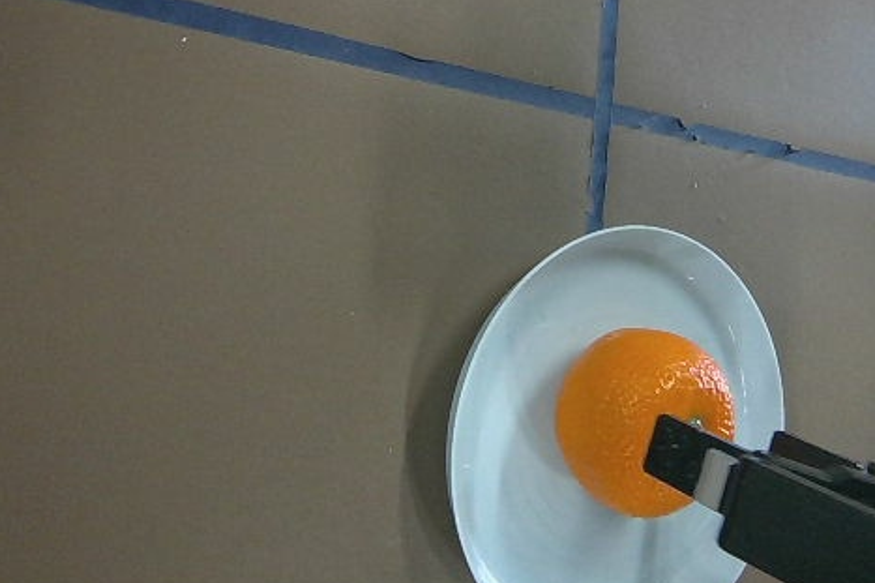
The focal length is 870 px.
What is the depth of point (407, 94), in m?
0.35
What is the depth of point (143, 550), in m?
0.29
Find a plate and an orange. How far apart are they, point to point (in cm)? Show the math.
Plate: pixel (564, 567), depth: about 37.9 cm
Orange: pixel (636, 375), depth: about 35.0 cm
Gap in the image plane: about 9.3 cm
Depth gap = 37.9 - 35.0 = 2.9 cm
Straight-line distance = sqrt(gap in the image plane^2 + depth gap^2) = sqrt(9.3^2 + 2.9^2) = 9.7 cm
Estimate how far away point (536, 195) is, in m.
0.38
